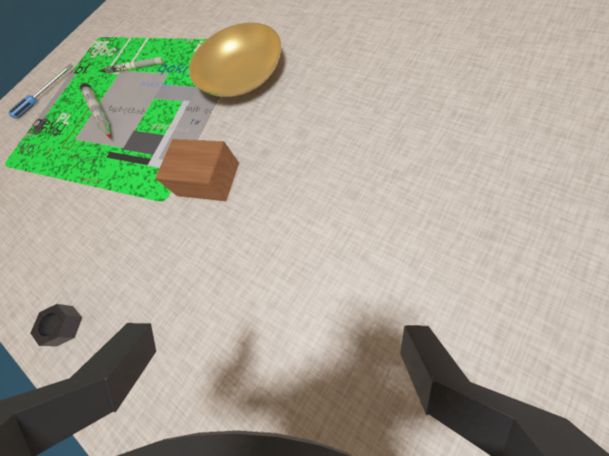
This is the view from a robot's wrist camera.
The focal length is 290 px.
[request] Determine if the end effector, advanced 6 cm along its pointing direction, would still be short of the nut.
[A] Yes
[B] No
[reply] [A] Yes
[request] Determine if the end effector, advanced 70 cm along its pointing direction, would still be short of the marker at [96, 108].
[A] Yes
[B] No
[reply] [B] No
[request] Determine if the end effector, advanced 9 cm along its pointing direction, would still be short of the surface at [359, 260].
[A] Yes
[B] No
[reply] [A] Yes
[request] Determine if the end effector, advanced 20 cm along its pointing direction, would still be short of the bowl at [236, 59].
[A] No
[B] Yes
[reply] [B] Yes
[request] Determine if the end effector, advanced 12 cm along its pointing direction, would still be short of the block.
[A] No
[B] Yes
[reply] [B] Yes
